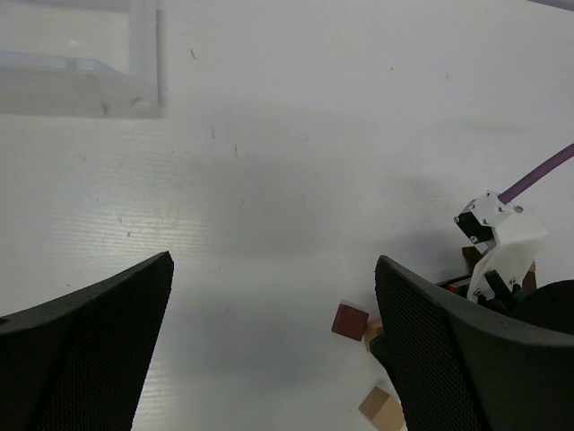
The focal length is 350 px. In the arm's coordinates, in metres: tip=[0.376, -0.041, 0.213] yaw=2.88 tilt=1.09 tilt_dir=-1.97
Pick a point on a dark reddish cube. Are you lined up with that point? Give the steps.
Dark reddish cube: at (350, 323)
Spot straight below the gripper: (226, 274)
Error right in the picture ≈ 0.125 m
Error up in the picture ≈ -0.047 m
Picture right, in the arm's axes = (cos(yaw), sin(yaw)) = (cos(2.88), sin(2.88)) = (-0.966, 0.259)
Picture up, in the arm's axes = (-sin(yaw), cos(yaw)) = (-0.259, -0.966)
Move = error right * picture right + error up * picture up = 0.125 * (-0.966, 0.259) + (-0.047) * (-0.259, -0.966) = (-0.109, 0.078) m
Target = tip + move = (0.376, -0.041) + (-0.109, 0.078) = (0.267, 0.037) m
Distance to move = sqrt((-0.109)^2 + 0.078^2) = 0.134 m
Lined up (within 0.02 m)? 0.134 >= 0.02, so no
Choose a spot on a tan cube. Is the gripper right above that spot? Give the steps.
Tan cube: at (379, 408)
Spot straight below the gripper: (226, 274)
Error right in the picture ≈ 0.150 m
Error up in the picture ≈ -0.126 m
Picture right, in the arm's axes = (cos(yaw), sin(yaw)) = (cos(2.88), sin(2.88)) = (-0.966, 0.259)
Picture up, in the arm's axes = (-sin(yaw), cos(yaw)) = (-0.259, -0.966)
Move = error right * picture right + error up * picture up = 0.150 * (-0.966, 0.259) + (-0.126) * (-0.259, -0.966) = (-0.112, 0.161) m
Target = tip + move = (0.376, -0.041) + (-0.112, 0.161) = (0.264, 0.120) m
Distance to move = sqrt((-0.112)^2 + 0.161^2) = 0.196 m
Lined up (within 0.02 m)? 0.196 >= 0.02, so no
